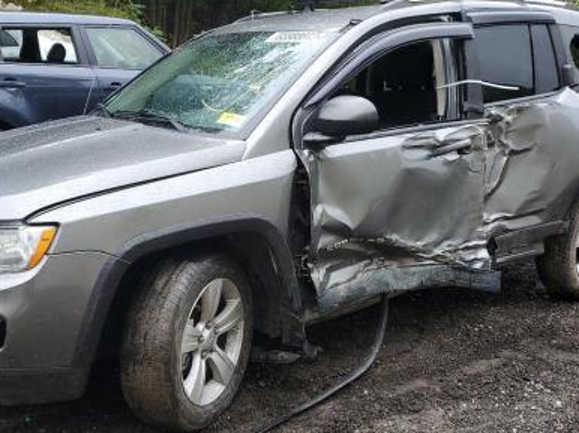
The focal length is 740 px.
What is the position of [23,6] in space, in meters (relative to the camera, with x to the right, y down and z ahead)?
(-5.92, -4.67, 16.34)

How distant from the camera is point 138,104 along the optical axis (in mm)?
4047

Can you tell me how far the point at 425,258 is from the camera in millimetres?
3961

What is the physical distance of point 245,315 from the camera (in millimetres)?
3349

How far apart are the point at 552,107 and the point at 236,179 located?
235cm

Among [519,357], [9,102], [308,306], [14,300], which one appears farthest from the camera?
[9,102]

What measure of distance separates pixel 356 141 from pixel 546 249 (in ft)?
6.51

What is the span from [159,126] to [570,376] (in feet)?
8.39

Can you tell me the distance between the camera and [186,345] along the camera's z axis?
3102mm

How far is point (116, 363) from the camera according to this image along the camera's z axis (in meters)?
3.56

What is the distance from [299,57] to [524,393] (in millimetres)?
2058

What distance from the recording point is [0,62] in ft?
22.6

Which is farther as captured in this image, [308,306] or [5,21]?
[5,21]

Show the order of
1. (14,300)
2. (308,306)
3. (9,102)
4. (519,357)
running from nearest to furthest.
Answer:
(14,300) < (308,306) < (519,357) < (9,102)

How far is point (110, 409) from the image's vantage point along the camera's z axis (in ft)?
11.1

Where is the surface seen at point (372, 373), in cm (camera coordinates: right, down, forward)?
(44, 83, 392)

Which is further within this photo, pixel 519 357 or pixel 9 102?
pixel 9 102

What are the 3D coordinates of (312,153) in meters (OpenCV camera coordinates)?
(0.11, -0.29, 3.42)

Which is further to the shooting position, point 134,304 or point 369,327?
point 369,327

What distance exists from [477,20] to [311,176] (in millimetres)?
1686

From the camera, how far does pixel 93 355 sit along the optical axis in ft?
9.49

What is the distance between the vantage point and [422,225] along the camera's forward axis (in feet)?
12.8

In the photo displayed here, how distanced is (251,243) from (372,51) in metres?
1.22
